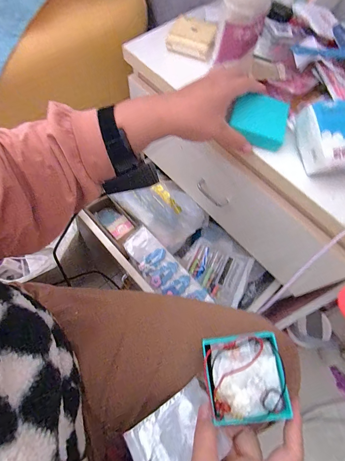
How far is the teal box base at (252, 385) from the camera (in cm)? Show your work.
Endpoints: (241, 334), (254, 424)
True size ≈ 9.1 cm
Size in pixels = sqrt((254 - 241)^2 + (424 - 334)^2) = 91 px
Focal length ≈ 260 px
Distance = focal length * true size / size in pixels = 260 * 9.1 / 91 = 26.0 cm
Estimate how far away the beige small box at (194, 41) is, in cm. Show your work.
Endpoints: (168, 31), (214, 45)
True size ≈ 7.8 cm
Size in pixels = sqrt((214 - 168)^2 + (45 - 31)^2) = 48 px
Distance = focal length * true size / size in pixels = 260 * 7.8 / 48 = 42.2 cm
